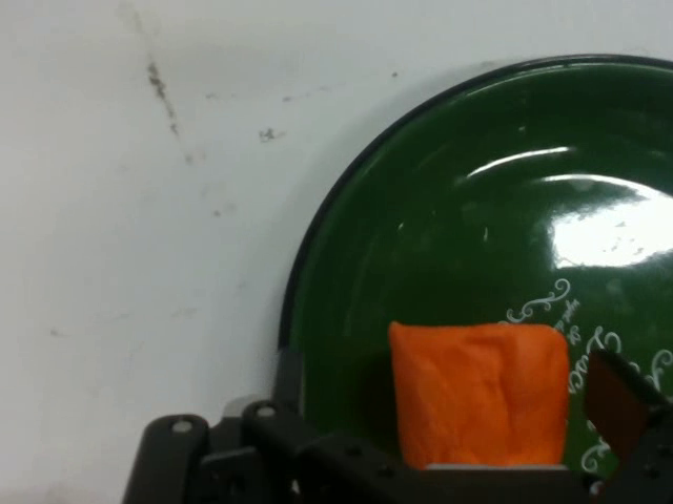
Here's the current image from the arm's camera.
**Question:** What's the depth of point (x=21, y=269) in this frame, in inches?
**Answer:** 11.3in

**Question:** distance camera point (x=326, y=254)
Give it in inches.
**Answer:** 10.0in

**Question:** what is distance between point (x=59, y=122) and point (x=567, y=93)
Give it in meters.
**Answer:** 0.228m

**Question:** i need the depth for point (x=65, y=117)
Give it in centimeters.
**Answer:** 30.3cm

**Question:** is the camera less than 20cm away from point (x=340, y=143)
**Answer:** No

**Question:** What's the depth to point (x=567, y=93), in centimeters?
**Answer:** 25.9cm

